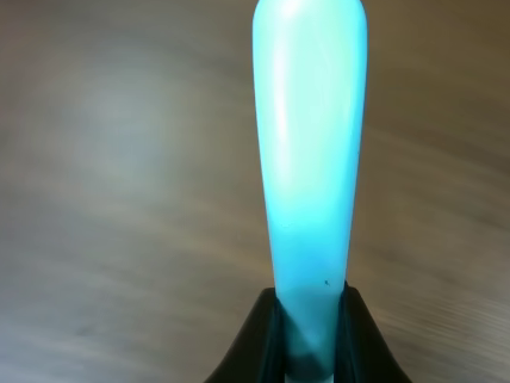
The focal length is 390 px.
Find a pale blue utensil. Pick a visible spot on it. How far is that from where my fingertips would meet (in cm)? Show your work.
Where the fingertips would meet: at (309, 306), depth ≈ 9.5 cm
Pale blue utensil: at (310, 26), depth ≈ 6.6 cm
Ahead = object depth − fingertip depth = 6.6 − 9.5 = -2.9 cm
Right of the fingertips ≈ 0.0 cm
Down from the fingertips ≈ -5.8 cm
Straight-line distance = √(ahead² + right² + down²) = √((-2.9)² + 0.0² + (-5.8)²) = 6.5 cm
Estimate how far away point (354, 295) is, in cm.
8.6
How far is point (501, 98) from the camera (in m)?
0.313
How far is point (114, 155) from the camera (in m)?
0.264
